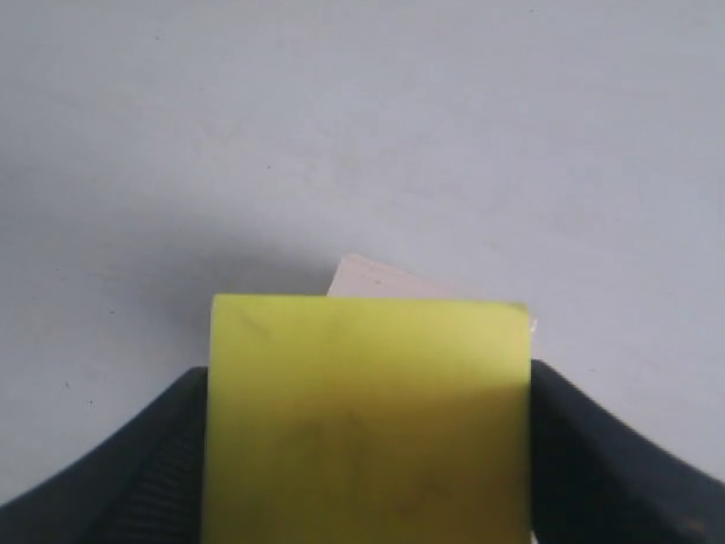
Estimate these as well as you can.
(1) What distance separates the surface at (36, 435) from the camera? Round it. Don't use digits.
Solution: Thirteen inches.
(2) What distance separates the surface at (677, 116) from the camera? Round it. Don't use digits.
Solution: Eleven inches.
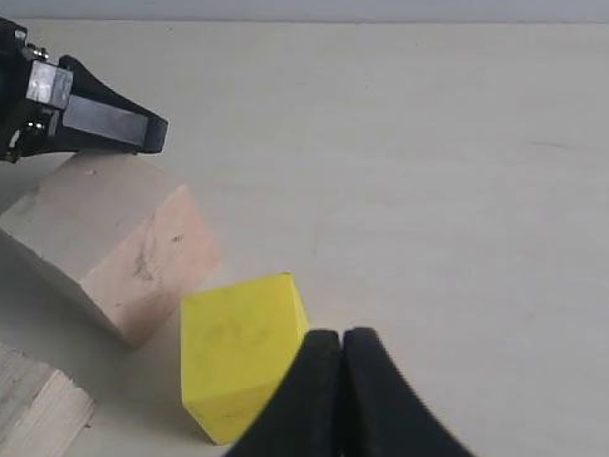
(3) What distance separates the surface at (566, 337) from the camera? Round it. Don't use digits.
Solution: Thirteen inches.
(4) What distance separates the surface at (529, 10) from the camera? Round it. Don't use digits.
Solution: Twenty inches.
